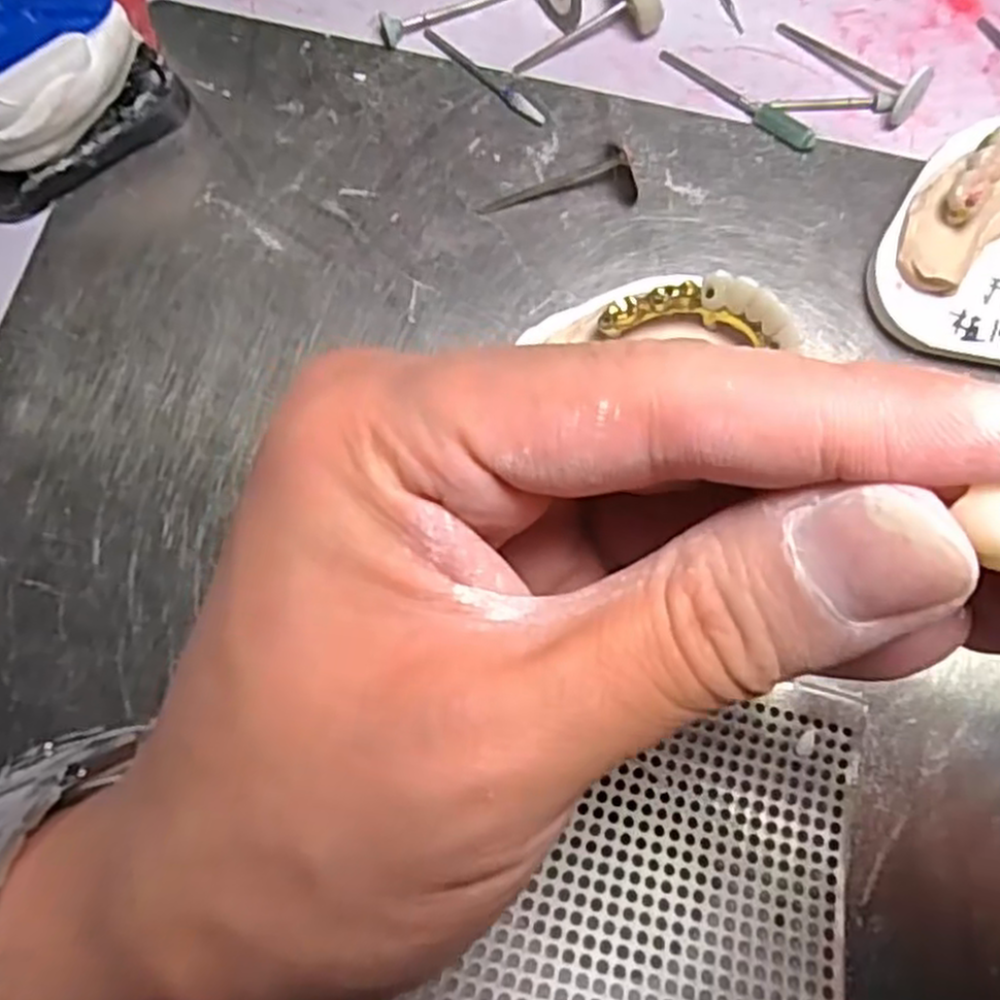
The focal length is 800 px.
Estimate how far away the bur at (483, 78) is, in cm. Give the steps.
Edges: (429, 28), (545, 125)
Physical size ≈ 4.5 cm
Size in the image = √((545 − 429)² + (125 − 28)²) = 151 px
Depth = focal length × physical size ÷ size in the image = 800 × 4.5 ÷ 151 = 23.8 cm
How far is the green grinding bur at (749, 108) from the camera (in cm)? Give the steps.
Edges: (663, 50), (814, 147)
Physical size ≈ 5.2 cm
Size in the image = √((814 − 663)² + (147 − 50)²) = 179 px
Depth = focal length × physical size ÷ size in the image = 800 × 5.2 ÷ 179 = 23.2 cm
